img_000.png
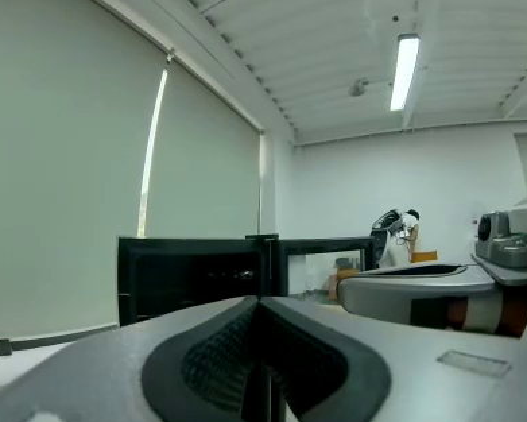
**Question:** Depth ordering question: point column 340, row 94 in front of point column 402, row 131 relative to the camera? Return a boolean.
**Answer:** true

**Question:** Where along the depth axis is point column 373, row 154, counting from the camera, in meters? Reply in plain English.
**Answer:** I'd say 3.20m.

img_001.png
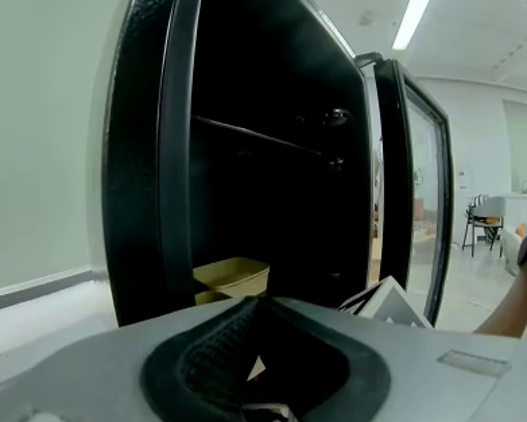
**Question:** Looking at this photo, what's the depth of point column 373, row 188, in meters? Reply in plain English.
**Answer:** Depth: 0.32m.

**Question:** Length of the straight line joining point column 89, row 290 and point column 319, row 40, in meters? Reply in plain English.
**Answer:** Looks like 1.15m.

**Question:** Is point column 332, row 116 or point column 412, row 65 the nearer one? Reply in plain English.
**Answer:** The nearer one is point column 332, row 116.

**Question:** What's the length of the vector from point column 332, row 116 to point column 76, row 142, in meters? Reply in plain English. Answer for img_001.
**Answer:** ~0.98m

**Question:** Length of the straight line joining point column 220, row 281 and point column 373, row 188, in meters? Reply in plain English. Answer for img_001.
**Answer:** They're about 0.38m apart.

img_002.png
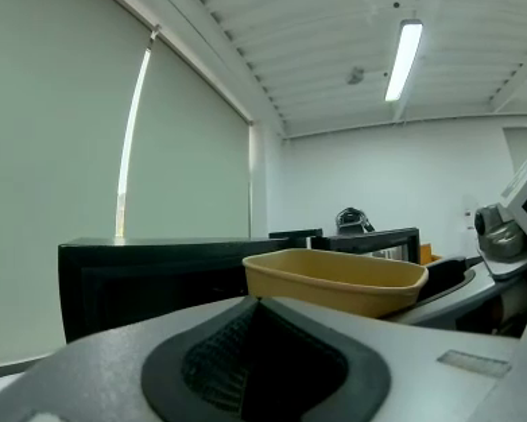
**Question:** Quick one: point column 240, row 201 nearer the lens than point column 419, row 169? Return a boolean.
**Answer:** true

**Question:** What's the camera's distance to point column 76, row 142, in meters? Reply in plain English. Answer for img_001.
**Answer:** I'd estimate 0.64m.

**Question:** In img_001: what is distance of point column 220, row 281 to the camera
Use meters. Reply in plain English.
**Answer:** Roughly 0.46m from the viewpoint.

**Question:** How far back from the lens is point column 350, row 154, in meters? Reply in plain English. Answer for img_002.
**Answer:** I'd estimate 3.23m.

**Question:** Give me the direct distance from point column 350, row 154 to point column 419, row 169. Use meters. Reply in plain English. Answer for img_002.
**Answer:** Somewhere around 1.19m.

